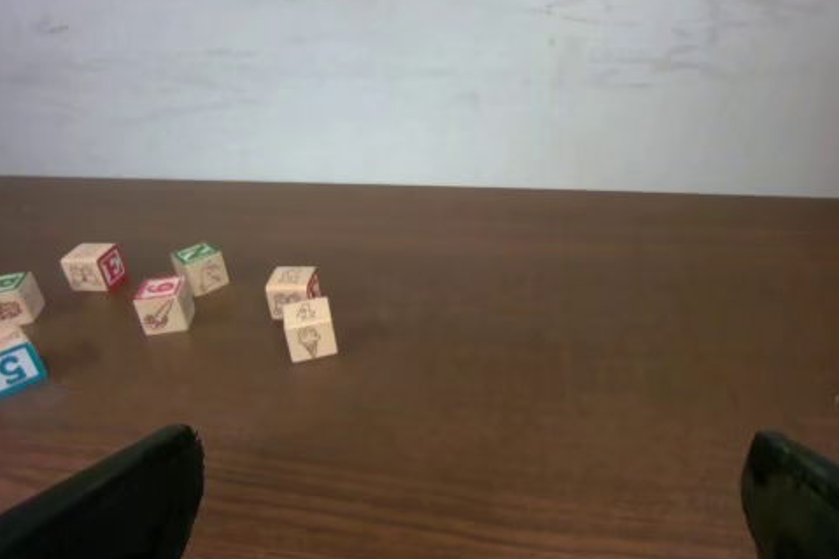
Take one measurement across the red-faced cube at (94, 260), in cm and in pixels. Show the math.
Actual span ≈ 3.7 cm
Edges: (94, 244), (94, 290)
Apparent span = 290 - 244 = 46 px
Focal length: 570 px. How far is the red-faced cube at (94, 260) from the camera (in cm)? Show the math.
Distance from the camera = focal length * actual span / apparent span = 570 * 3.7 / 46 = 45.8 cm
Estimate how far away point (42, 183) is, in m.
0.682
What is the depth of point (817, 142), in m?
0.574
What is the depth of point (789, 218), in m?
0.564
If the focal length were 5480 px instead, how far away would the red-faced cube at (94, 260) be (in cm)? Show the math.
Distance from the camera = focal length * actual span / apparent span = 5480 * 3.7 / 46 = 440.8 cm
